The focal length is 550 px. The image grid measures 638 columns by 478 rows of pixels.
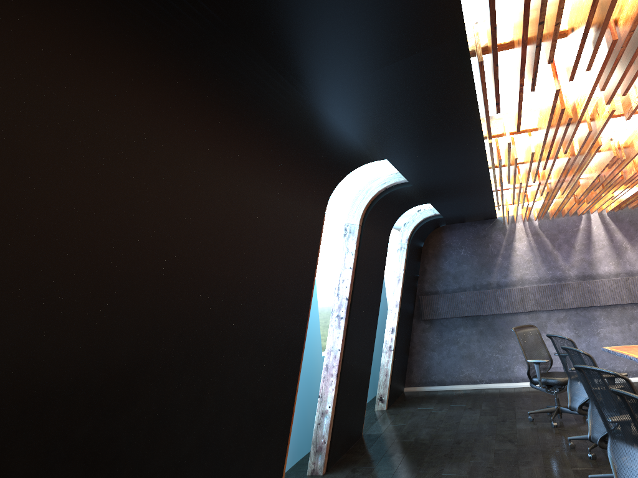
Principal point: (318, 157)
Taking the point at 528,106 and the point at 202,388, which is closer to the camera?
the point at 202,388

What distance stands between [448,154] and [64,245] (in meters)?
3.66

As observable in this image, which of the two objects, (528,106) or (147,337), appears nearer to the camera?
(147,337)

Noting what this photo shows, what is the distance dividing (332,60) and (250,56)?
1.43ft

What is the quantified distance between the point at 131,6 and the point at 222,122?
107 cm

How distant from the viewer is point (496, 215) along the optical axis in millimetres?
9959

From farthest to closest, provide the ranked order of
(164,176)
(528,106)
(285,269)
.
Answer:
(528,106)
(285,269)
(164,176)

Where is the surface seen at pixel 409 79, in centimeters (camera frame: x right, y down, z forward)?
(54, -46, 324)

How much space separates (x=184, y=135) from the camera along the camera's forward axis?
113 inches

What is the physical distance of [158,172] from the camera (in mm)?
2711

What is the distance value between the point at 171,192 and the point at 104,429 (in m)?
1.14

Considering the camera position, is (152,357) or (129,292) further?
(152,357)

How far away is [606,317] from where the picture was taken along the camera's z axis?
9688 mm

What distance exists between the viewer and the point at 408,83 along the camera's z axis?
3290 mm

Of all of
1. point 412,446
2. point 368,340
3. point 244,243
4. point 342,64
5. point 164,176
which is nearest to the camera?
point 164,176

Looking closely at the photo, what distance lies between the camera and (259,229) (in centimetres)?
384

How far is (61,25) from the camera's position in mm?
1977

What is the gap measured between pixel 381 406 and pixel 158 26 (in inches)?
329

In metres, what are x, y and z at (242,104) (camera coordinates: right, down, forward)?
(-0.44, -0.30, 3.12)

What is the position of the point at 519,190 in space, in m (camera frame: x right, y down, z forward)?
(2.46, 0.41, 6.70)

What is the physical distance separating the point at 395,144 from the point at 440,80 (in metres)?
1.34

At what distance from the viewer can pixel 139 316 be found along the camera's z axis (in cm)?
268

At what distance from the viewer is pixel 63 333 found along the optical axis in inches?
87.5
